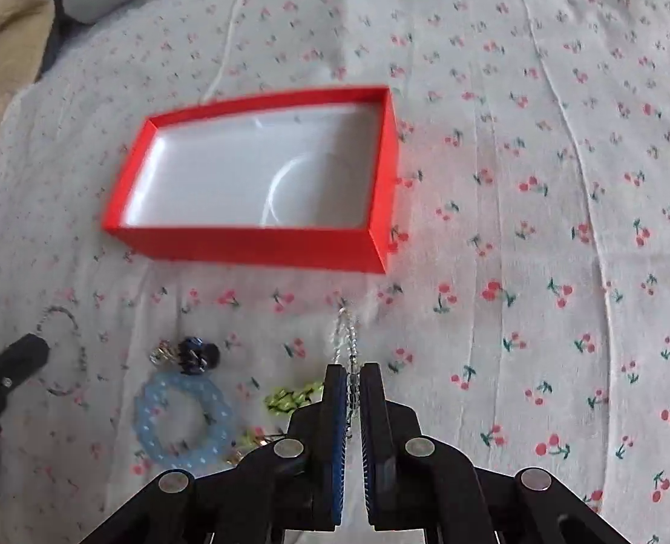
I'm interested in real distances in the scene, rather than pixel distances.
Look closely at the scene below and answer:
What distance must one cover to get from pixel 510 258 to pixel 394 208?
76 mm

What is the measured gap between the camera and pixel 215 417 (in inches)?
7.96

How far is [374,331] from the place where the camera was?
198 millimetres

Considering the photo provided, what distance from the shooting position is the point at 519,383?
16.5 cm

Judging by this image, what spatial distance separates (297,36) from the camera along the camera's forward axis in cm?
29.7

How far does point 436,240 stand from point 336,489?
0.166 metres

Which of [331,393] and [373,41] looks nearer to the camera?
[331,393]

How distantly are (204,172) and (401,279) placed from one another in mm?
142

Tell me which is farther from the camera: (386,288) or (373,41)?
(373,41)

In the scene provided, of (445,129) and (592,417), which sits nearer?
(592,417)

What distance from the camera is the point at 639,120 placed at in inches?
7.87

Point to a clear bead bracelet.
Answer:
(345,331)

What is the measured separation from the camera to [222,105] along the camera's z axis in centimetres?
21.4

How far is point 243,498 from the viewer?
0.200ft

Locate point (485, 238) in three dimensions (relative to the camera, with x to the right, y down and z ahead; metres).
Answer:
(0.087, -0.020, 0.202)

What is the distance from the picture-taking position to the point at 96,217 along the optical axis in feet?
0.946

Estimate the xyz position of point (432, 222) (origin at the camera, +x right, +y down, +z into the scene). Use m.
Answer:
(0.057, -0.029, 0.215)

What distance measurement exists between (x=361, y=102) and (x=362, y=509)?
0.224 m
